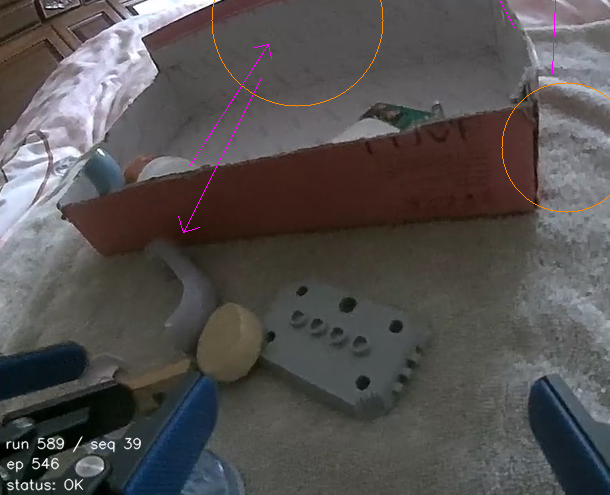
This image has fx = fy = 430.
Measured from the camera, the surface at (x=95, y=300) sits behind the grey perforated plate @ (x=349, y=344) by 3.8 inches.
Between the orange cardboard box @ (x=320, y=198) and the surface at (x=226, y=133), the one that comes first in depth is the orange cardboard box @ (x=320, y=198).
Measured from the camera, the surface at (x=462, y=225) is 6.7 inches away.
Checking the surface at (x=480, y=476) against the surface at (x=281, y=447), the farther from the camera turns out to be the surface at (x=281, y=447).
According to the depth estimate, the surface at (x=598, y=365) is 4.2 inches from the camera.
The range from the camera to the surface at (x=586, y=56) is 8.6 inches.
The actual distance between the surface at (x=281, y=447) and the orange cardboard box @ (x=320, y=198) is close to 4.0 inches.
